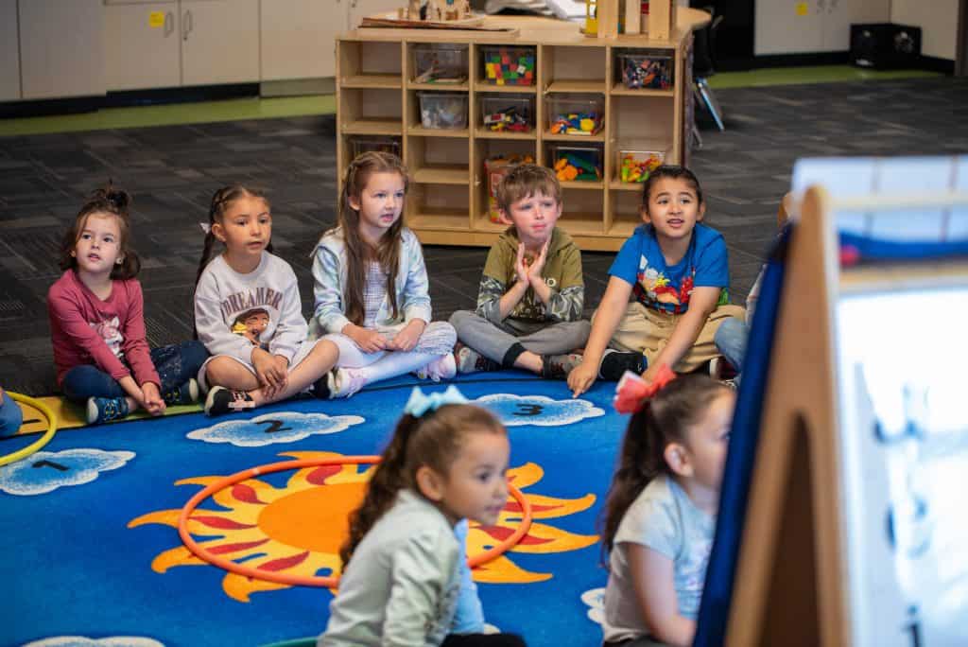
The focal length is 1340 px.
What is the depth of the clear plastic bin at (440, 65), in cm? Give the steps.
Edge pixels: (412, 62), (468, 62)
Real span ≈ 22.7 cm
Span in pixels = 468 - 412 = 56 px
Distance from the camera = focal length * real span / span in pixels = 1340 * 22.7 / 56 = 543.2 cm
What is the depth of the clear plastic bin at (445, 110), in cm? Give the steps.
Edge pixels: (418, 110), (468, 110)
Real span ≈ 20.2 cm
Span in pixels = 468 - 418 = 50 px
Distance from the camera = focal length * real span / span in pixels = 1340 * 20.2 / 50 = 541.4 cm
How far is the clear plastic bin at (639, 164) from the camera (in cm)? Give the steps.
Edge pixels: (618, 162), (665, 162)
Real span ≈ 18.9 cm
Span in pixels = 665 - 618 = 47 px
Distance from the camera = focal length * real span / span in pixels = 1340 * 18.9 / 47 = 538.9 cm
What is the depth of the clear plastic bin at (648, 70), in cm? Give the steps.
Edge pixels: (616, 69), (674, 71)
Real span ≈ 22.8 cm
Span in pixels = sqrt((674 - 616)^2 + (71 - 69)^2) = 58 px
Distance from the camera = focal length * real span / span in pixels = 1340 * 22.8 / 58 = 526.8 cm
